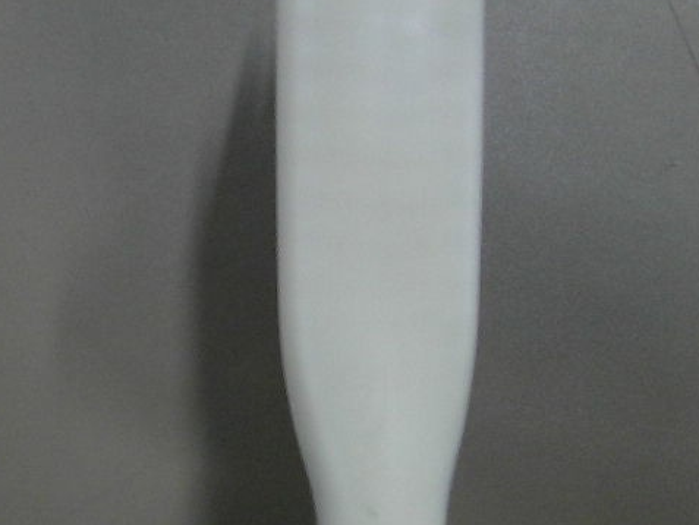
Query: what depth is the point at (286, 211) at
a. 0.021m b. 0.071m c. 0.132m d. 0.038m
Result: c
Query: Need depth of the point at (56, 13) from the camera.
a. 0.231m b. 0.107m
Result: a
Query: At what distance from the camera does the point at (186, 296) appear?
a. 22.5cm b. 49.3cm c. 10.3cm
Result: a
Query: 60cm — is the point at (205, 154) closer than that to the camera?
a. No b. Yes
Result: b
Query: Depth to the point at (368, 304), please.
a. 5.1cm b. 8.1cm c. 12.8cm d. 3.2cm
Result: c
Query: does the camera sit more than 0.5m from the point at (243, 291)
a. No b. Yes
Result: a
